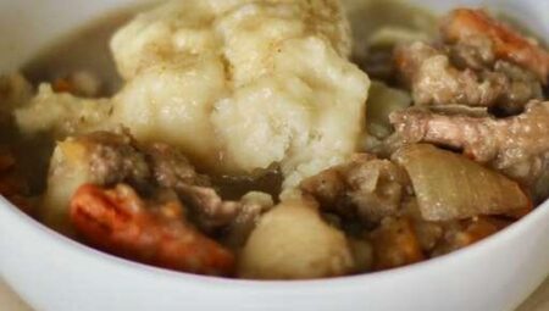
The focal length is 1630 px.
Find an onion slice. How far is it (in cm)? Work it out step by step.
Position in the image: (458, 185)
Opposite edges: (394, 157), (528, 209)
Size in the image = √((528 - 394)² + (209 - 157)²) = 144 px
Actual size ≈ 3.5 cm
Depth = focal length × actual size / size in the image = 1630 × 3.5 / 144 = 39.6 cm
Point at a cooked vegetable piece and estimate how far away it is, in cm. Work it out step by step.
Position in the image: (145, 231)
Opposite edges: (71, 201), (233, 266)
Size in the image = √((233 - 71)² + (266 - 201)²) = 175 px
Actual size ≈ 4.1 cm
Depth = focal length × actual size / size in the image = 1630 × 4.1 / 175 = 38.2 cm
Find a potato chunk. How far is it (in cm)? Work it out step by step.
Position in the image: (295, 245)
Opposite edges: (244, 248), (348, 245)
Size in the image = √((348 - 244)² + (248 - 245)²) = 104 px
Actual size ≈ 2.4 cm
Depth = focal length × actual size / size in the image = 1630 × 2.4 / 104 = 37.6 cm
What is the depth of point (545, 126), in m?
0.423
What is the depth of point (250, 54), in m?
0.438
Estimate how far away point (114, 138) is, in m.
0.407
